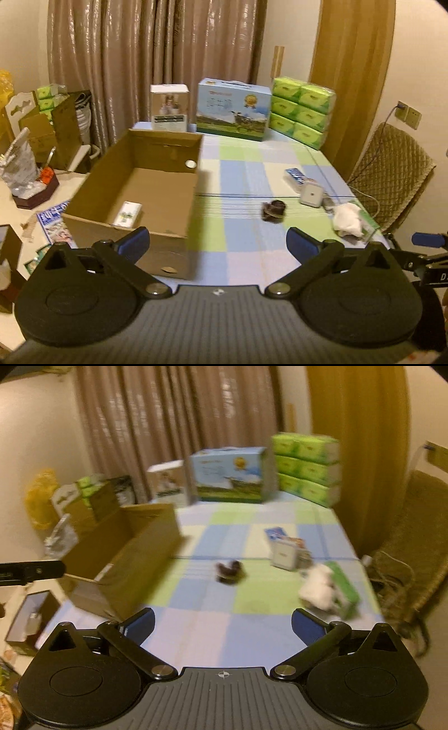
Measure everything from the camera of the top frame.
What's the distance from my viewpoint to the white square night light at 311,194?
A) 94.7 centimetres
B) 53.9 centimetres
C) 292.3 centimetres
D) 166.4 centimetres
B) 53.9 centimetres
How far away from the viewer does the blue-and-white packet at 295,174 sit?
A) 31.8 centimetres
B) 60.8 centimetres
B) 60.8 centimetres
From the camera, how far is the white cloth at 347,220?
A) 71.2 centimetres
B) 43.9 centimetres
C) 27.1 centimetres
B) 43.9 centimetres
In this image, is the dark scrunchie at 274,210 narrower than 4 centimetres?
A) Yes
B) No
B) No
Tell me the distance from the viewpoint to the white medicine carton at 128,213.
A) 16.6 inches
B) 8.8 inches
A) 16.6 inches
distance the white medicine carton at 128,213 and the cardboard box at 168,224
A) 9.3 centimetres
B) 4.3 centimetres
A) 9.3 centimetres
